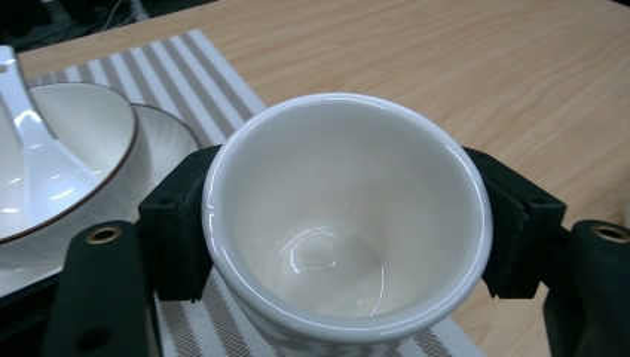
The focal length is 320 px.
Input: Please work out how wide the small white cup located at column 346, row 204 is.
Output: A grasp on the small white cup located at column 346, row 204 requires a jaw opening of about 68 mm.
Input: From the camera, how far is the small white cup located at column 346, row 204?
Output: In this image, the depth of the small white cup located at column 346, row 204 is roughly 118 mm.
